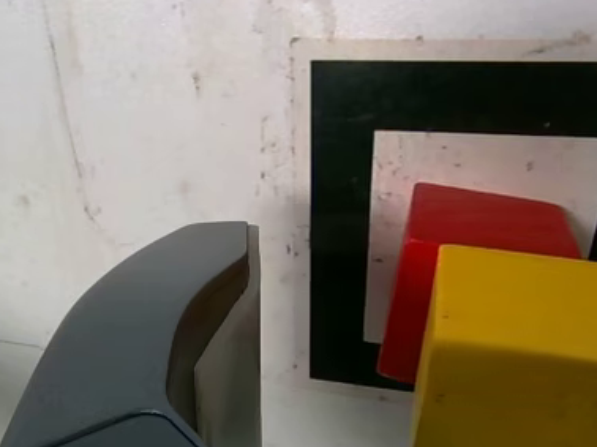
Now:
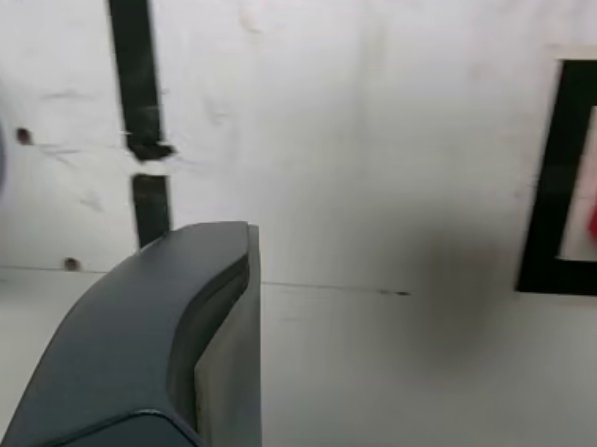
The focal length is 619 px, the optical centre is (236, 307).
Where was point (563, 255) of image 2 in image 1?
[366, 335]
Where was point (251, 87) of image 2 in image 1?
out of view
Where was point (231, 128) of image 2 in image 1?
out of view
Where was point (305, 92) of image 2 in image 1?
out of view
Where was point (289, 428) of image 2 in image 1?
out of view
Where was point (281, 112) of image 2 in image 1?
out of view
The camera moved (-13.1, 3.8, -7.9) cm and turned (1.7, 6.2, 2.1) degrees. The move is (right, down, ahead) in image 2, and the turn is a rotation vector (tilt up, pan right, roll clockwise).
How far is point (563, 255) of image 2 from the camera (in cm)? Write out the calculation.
Same point in image 1: (366, 335)
Lens distortion: small
With the camera's turn undone = (366, 335) rotated by (-1.7, -6.2, -2.1) degrees = (299, 349)
Shift in x = 299 - 563 = -264 px
Pixels from centre = 299 - 236 = 63 px
Depth = (focal length × move right - pixels from centre × move ahead) / shift = (619 × (-13.1) - 63 × (-7.9)) / (-264) = (-8108.9 - (-497.7)) / (-264) = -7611.2 / (-264) = 28.8 cm
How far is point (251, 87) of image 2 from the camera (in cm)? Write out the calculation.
Same point in image 1: out of view, so can't triangulate
Depth by eye ≈ 27.3 cm
